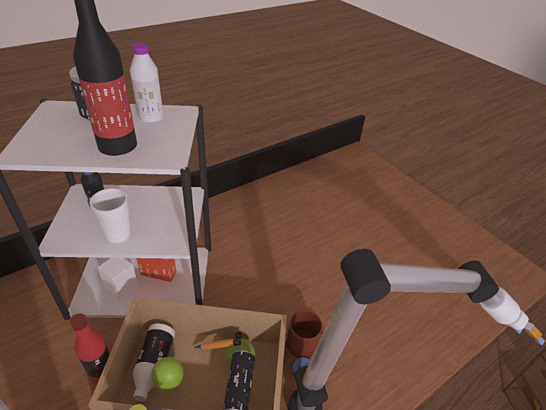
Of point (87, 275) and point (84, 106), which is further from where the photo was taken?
point (87, 275)

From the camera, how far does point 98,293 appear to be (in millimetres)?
1137

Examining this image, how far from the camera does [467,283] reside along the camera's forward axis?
768 mm

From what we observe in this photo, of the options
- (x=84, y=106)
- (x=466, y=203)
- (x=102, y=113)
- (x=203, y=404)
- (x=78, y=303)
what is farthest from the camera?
(x=466, y=203)

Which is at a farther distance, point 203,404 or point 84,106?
point 203,404

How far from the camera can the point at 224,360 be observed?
1022 millimetres

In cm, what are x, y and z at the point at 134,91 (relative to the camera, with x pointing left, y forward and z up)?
(28.9, 85.4, 23.7)

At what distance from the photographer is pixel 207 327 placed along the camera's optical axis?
104.4cm

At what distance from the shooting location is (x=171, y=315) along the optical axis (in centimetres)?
102.2

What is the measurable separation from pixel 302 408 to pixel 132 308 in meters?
0.46

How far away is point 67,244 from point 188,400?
455 millimetres

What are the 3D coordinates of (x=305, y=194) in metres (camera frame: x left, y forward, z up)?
(-0.121, 1.526, 0.040)

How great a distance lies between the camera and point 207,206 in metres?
1.16

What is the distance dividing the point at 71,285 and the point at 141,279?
0.20 m

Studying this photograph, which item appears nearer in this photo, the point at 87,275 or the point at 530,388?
the point at 87,275

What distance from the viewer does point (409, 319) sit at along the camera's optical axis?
114.7 cm

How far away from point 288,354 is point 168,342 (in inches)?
11.95

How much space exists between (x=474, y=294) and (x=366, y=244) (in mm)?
564

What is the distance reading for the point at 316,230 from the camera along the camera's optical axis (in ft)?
4.55

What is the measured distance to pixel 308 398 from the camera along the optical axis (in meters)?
0.83

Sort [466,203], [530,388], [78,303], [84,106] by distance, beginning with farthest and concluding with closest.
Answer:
1. [466,203]
2. [530,388]
3. [78,303]
4. [84,106]

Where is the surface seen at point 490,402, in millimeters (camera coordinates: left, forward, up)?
(-905, 1698, -820)

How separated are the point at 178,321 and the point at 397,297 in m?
0.63
